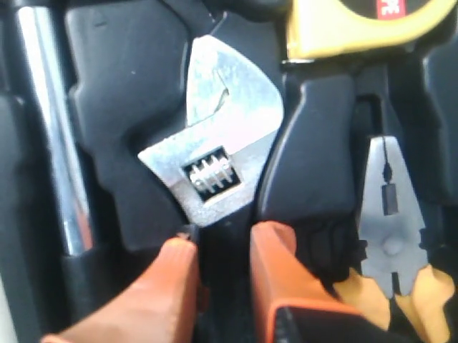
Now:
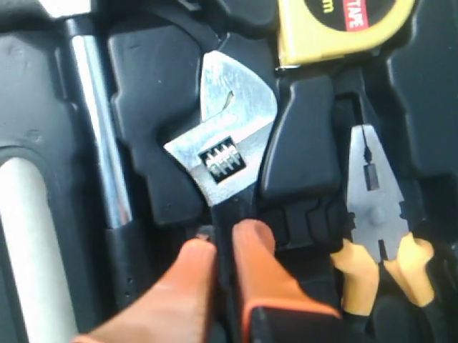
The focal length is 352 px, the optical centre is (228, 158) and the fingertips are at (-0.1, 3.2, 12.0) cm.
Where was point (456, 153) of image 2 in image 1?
out of view
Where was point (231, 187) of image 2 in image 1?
[221, 207]
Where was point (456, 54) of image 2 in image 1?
out of view
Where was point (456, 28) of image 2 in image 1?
out of view
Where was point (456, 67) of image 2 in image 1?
out of view
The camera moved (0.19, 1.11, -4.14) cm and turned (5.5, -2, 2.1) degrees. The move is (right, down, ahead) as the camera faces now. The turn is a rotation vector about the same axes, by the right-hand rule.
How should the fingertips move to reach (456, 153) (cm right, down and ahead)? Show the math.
In image 1: out of view, so can't triangulate
Depth ~ 14.4 cm
Right of the camera = (x - centre x) * depth / focal length = (456 - 228) * 14.4 / 352 = 9.3 cm
Down from the camera = (y - centre y) * depth / focal length = (153 - 158) * 14.4 / 352 = -0.2 cm
Offset = (right, down, depth) - fingertips = (9.3, -0.2, 14.4) - (-0.1, 3.2, 12.0) = (9.4, -3.4, 2.4) cm
Between the fingers? no
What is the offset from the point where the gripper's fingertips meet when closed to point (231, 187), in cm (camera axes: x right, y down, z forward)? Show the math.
In image 1: (221, 207)
Lens distortion: small
With the camera's turn undone = (221, 207) rotated by (-5.5, 2, -2.1) degrees = (236, 242)
Parallax in y = 242 - 187 = 55 px
Pixels from centre = 242 - 158 = 84 px
Depth = (focal length * move down - pixels from centre * move ahead) / parallax = (352 * 1.11 - 84 * (-4.14)) / 55 = (390.72 - (-347.76)) / 55 = 738.48 / 55 = 13.4 cm
Right of the camera = (x - centre x) * depth / focal length = (231 - 228) * 13.4 / 352 = 0.1 cm
Down from the camera = (y - centre y) * depth / focal length = (187 - 158) * 13.4 / 352 = 1.1 cm
Offset = (right, down, depth) - fingertips = (0.1, 1.1, 13.4) - (-0.1, 3.2, 12.0) = (0.2, -2.1, 1.4) cm
Between the fingers? no
